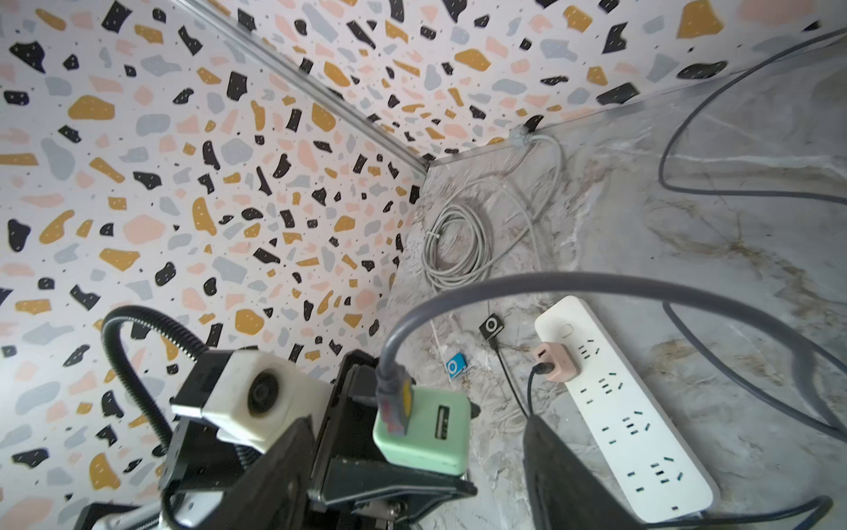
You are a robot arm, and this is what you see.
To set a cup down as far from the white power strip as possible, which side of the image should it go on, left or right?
left
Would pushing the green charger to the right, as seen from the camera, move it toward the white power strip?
yes
